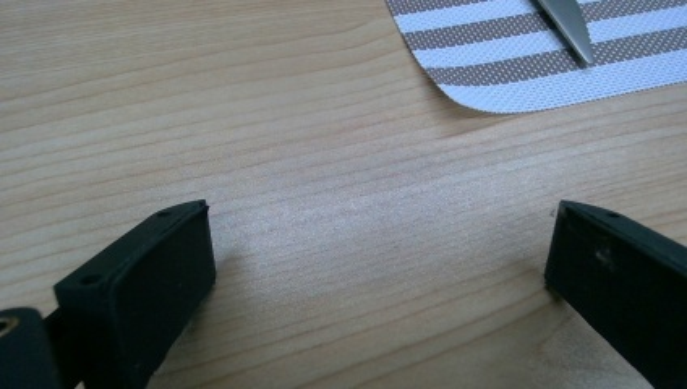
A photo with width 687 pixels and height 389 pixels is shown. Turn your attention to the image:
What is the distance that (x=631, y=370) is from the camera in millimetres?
87

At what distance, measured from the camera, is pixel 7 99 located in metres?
0.126

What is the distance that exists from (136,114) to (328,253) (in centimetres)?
8.5

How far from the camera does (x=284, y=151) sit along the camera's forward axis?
0.381 feet

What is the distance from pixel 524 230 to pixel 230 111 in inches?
4.06

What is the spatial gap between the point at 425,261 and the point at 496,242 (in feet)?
0.072

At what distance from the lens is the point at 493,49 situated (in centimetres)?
13.5

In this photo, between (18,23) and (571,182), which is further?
(18,23)

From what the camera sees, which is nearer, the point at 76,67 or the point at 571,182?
the point at 571,182

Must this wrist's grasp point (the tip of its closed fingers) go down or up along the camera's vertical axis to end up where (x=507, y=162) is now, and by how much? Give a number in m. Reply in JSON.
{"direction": "up", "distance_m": 0.018}

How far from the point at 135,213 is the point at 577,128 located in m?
0.147

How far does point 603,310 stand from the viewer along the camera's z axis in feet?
0.220

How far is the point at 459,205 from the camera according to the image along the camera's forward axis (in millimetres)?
107

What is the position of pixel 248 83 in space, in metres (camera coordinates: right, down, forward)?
(-0.035, -0.041, 0.129)

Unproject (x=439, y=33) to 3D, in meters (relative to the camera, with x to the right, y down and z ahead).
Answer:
(0.038, -0.064, 0.139)

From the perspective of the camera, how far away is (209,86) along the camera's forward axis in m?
0.129

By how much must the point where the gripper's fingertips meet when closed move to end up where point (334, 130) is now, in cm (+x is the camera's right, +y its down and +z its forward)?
(-1.3, -2.9, 0.6)

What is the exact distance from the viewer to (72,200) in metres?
0.108

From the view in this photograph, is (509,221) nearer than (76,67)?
Yes

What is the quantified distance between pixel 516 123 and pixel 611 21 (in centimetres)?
7.2

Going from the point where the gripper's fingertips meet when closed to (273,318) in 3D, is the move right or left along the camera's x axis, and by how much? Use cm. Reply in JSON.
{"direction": "left", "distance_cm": 2.8}

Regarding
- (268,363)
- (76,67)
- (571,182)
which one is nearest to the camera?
(268,363)

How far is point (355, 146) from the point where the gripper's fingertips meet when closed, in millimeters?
24

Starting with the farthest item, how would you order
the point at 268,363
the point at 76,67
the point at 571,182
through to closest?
the point at 76,67, the point at 571,182, the point at 268,363

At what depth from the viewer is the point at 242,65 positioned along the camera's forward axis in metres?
0.133

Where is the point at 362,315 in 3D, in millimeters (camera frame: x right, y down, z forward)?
(5, 32, 93)

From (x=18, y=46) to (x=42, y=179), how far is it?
0.068m
